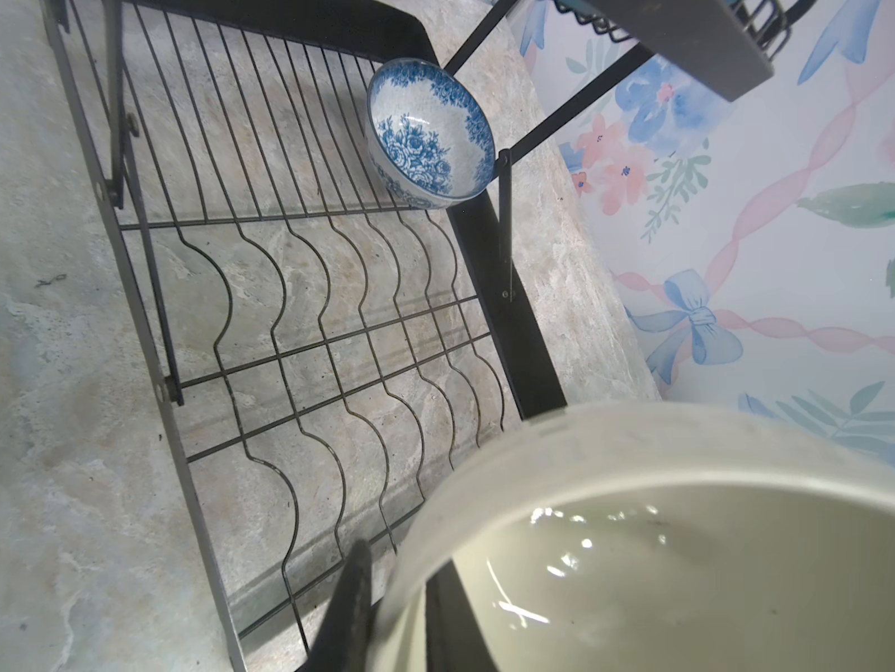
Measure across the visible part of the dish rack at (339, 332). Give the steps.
Real size ≈ 28.5 cm
Edge pixels: (139, 341), (510, 233)
Size in the image = sqrt((510 - 139)^2 + (341 - 233)^2) = 386 px
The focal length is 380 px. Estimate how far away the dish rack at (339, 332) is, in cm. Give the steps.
Depth = focal length * real size / size in the image = 380 * 28.5 / 386 = 28.1 cm
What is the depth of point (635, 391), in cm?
54.7
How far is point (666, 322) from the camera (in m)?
0.60
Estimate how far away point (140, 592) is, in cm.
19.6
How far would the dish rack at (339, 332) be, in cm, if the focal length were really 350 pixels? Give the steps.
Depth = focal length * real size / size in the image = 350 * 28.5 / 386 = 25.8 cm
